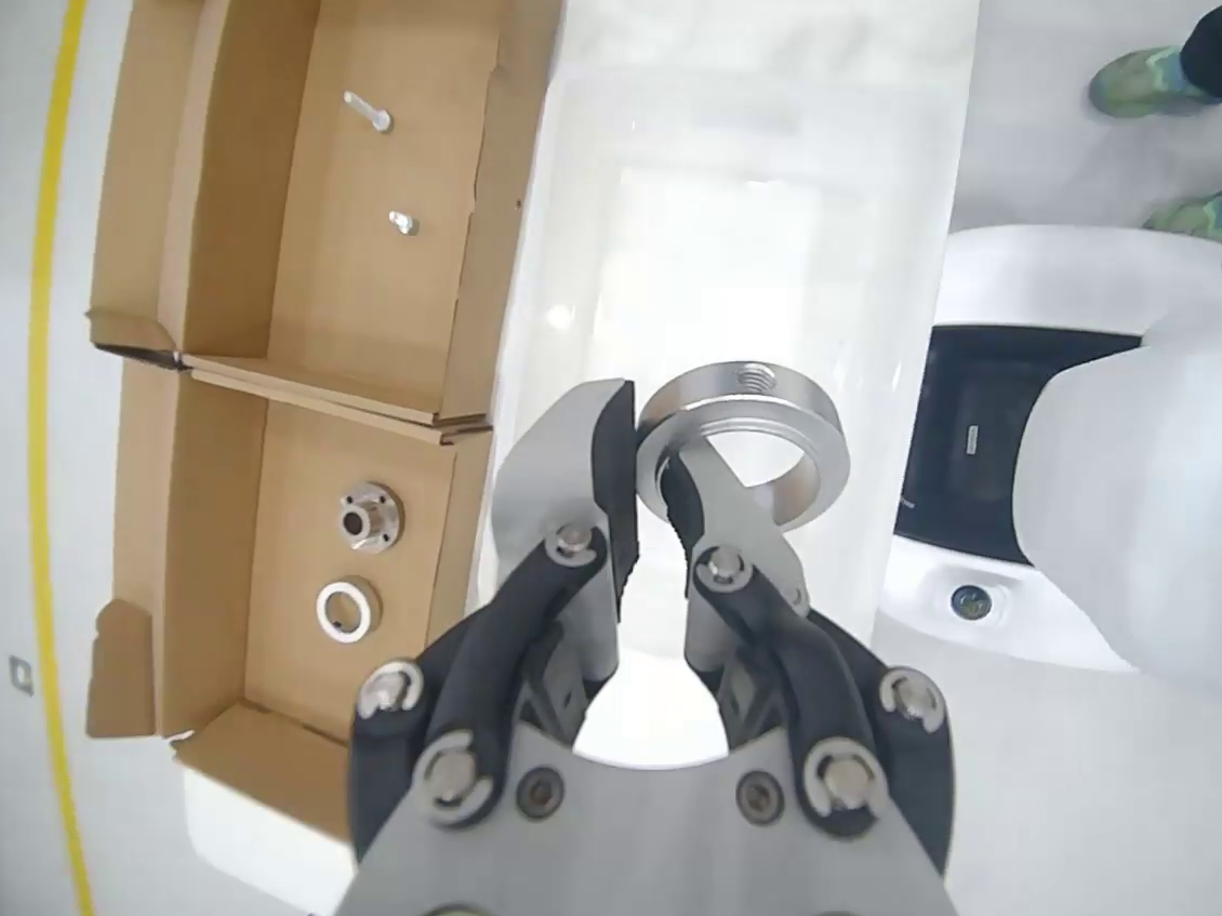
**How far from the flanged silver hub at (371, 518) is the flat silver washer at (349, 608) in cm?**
roughly 9.2 cm

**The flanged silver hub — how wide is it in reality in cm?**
roughly 4.8 cm

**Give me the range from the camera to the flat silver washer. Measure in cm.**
roughly 41.6 cm

